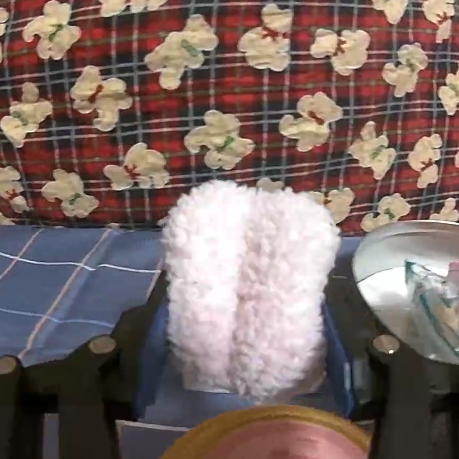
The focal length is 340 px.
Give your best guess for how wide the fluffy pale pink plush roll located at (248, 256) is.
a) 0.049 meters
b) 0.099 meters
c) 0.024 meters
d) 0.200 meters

a

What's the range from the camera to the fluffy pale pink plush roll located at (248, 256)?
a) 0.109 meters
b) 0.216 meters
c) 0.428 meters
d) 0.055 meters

a

